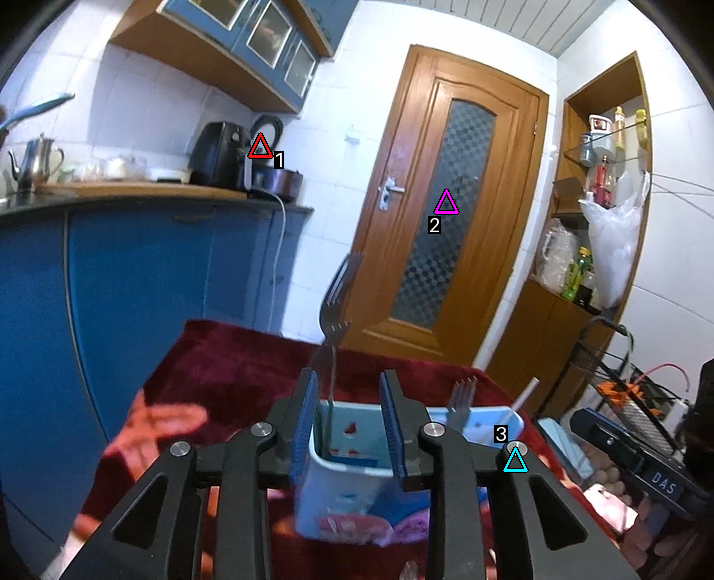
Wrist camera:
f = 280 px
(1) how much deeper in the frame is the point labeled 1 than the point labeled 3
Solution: Approx. 45.1in.
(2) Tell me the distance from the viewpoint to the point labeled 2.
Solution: Approx. 50.0in.
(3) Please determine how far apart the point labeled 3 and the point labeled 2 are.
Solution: Approx. 55.4in.
